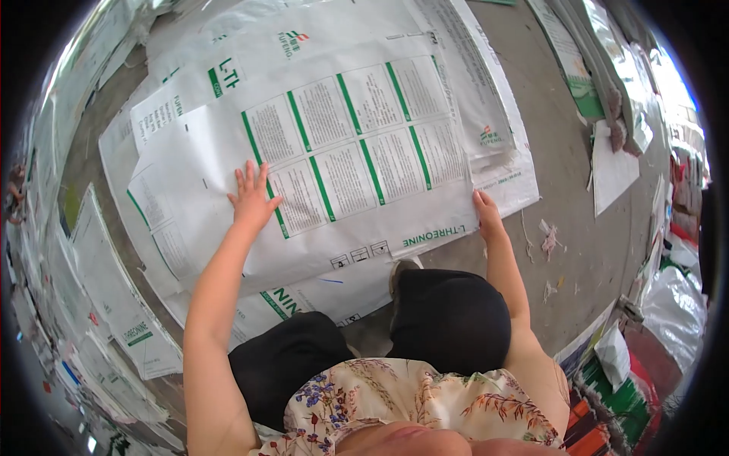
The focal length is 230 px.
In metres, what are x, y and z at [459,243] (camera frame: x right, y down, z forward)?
(0.282, 0.009, 0.620)

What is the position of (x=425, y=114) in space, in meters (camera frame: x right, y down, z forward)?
(0.156, -0.299, 0.483)

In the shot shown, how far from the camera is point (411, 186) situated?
535 millimetres

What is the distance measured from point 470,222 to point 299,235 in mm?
436

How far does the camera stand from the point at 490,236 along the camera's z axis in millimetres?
483

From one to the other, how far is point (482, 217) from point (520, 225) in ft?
0.86

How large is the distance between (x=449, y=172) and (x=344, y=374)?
492 millimetres

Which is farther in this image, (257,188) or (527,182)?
(527,182)

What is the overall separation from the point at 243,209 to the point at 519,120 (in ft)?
2.58

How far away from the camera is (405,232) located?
0.60 metres

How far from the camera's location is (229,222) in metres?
0.52

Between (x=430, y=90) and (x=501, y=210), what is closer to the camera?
(x=430, y=90)

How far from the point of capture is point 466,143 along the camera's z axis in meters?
0.50

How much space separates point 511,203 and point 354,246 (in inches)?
19.66

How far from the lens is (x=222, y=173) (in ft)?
1.61

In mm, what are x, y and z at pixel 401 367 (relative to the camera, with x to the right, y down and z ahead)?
(50, 154, 251)

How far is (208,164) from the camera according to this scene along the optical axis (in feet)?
1.57

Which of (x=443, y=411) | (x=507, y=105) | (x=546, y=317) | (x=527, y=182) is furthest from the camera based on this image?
(x=546, y=317)

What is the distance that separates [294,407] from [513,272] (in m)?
0.46

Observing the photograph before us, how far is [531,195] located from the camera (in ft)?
1.95

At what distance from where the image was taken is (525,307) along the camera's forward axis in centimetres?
36.3

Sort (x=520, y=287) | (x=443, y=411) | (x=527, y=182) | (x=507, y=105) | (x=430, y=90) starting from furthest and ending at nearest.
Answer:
(x=527, y=182) → (x=507, y=105) → (x=430, y=90) → (x=520, y=287) → (x=443, y=411)

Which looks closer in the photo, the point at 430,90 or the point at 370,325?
the point at 430,90
